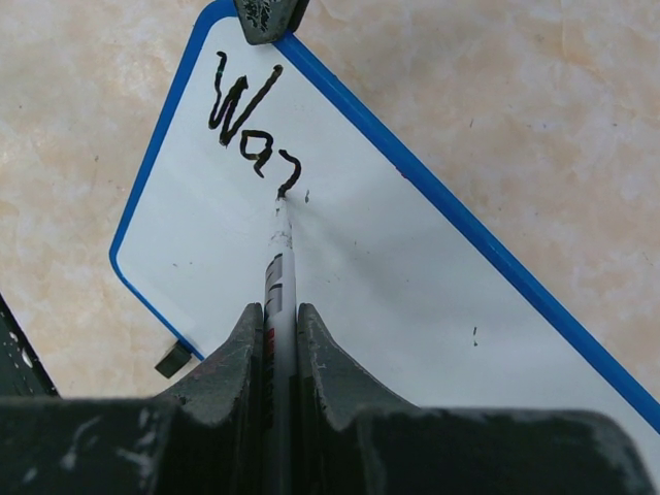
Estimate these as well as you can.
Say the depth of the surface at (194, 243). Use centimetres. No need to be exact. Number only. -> 23
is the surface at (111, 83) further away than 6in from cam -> yes
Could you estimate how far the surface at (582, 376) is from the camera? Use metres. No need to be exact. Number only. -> 0.16
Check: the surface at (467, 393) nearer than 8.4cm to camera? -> no
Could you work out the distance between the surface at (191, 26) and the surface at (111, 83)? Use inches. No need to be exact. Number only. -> 3
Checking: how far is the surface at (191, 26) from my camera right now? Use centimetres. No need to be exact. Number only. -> 31
